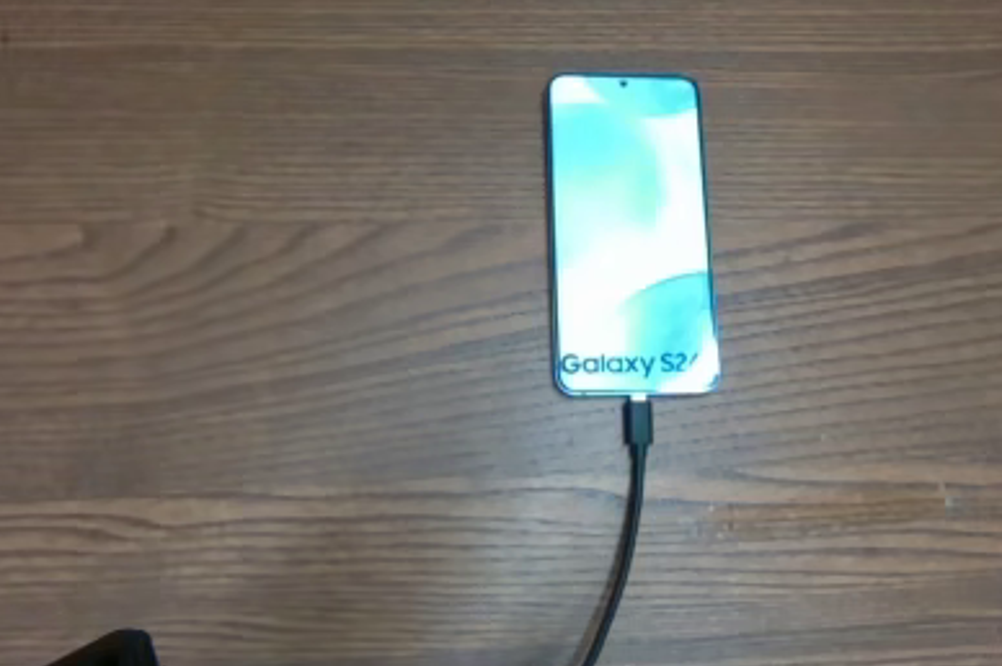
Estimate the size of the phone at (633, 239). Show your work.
Physical size ~ 15.7 cm
Endpoints: (629, 76), (637, 394)
Size in pixels = sqrt((637 - 629)**2 + (394 - 76)**2) = 318 px
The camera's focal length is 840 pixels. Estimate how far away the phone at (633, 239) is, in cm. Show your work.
Distance = focal length * physical size / size in pixels = 840 * 15.7 / 318 = 41.5 cm
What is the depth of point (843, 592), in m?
0.382
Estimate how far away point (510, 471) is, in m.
0.374
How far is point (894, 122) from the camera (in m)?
0.433
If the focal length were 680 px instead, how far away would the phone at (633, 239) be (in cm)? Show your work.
Distance = focal length * physical size / size in pixels = 680 * 15.7 / 318 = 33.6 cm
